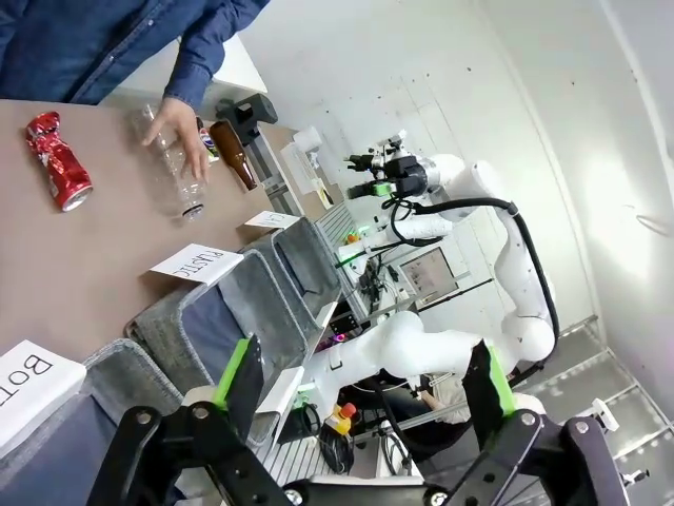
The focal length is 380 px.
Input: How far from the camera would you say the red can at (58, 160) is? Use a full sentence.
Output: Seen from the camera, the red can at (58, 160) lies at a depth of 380 millimeters.
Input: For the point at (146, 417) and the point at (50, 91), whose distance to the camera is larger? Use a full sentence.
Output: Checking the point at (146, 417) against the point at (50, 91), the farther from the camera turns out to be the point at (50, 91).
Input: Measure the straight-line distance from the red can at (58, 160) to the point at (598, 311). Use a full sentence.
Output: Going straight from the red can at (58, 160) to the point at (598, 311) covers 4424 millimeters.
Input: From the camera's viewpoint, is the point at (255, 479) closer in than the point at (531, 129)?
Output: Yes
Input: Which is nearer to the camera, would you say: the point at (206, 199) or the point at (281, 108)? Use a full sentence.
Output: Depth-wise, of the point at (206, 199) and the point at (281, 108), the nearer is the point at (206, 199).
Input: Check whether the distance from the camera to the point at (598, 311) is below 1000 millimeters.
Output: No
